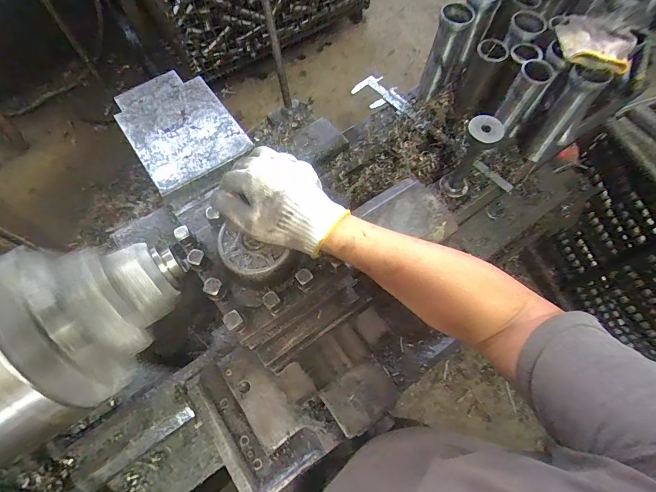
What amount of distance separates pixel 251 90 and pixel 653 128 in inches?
62.59

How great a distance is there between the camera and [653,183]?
0.96 metres

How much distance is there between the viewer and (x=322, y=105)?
1.90 meters

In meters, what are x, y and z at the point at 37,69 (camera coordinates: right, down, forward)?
(-1.432, -0.871, 1.697)

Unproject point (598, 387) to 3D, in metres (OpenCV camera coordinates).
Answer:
(0.191, 0.100, 0.244)

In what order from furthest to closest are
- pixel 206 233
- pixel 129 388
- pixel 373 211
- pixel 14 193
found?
pixel 14 193, pixel 129 388, pixel 373 211, pixel 206 233

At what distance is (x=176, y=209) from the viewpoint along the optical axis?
1.927 ft

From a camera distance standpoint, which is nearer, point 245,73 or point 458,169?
point 458,169

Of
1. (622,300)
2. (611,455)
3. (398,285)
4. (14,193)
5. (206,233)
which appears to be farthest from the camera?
(14,193)

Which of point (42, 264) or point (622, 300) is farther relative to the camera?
point (622, 300)

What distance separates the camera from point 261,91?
1777mm

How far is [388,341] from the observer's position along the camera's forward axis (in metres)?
0.54

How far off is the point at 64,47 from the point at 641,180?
2.43 metres

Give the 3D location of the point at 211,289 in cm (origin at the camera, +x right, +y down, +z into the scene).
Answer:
(-12.0, 4.5, 35.2)

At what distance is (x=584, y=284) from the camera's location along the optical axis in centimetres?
129.6

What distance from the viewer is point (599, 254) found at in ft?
3.83

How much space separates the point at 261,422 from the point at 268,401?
2.9 centimetres

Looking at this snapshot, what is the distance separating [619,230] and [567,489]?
1182 mm

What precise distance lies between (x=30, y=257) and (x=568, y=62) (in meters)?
0.78

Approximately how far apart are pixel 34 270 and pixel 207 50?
5.231 ft

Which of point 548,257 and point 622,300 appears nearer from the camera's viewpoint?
point 622,300

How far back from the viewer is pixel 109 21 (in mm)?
1765

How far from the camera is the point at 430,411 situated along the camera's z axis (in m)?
1.31
